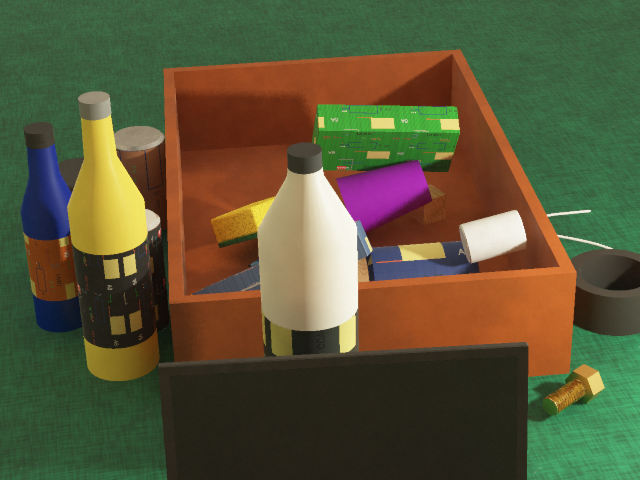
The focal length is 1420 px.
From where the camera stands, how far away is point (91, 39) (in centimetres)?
232.4

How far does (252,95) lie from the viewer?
190.7 cm

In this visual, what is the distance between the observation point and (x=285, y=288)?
1239mm

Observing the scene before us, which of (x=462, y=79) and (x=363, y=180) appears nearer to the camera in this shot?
(x=363, y=180)

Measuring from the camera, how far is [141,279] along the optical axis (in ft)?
4.680

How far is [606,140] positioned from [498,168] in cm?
33.0

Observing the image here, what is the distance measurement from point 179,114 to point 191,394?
2.671 feet

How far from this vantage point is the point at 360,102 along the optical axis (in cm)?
192.9

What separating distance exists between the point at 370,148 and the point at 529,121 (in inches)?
15.69

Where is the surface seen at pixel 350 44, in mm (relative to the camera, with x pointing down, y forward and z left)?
(-313, 2274, -49)

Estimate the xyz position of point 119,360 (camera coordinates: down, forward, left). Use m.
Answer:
(0.123, 1.455, 0.205)

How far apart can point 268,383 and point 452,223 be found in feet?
2.073

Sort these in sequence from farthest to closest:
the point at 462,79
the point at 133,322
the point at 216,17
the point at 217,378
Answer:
the point at 216,17 > the point at 462,79 > the point at 133,322 > the point at 217,378

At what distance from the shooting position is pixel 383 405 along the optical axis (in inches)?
45.99

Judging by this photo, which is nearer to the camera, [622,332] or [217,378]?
[217,378]

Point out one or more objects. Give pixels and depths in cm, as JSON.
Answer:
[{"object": "bottle", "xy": [111, 254], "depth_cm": 139.4}]

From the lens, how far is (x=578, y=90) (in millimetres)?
2089

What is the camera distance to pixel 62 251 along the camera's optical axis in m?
1.506
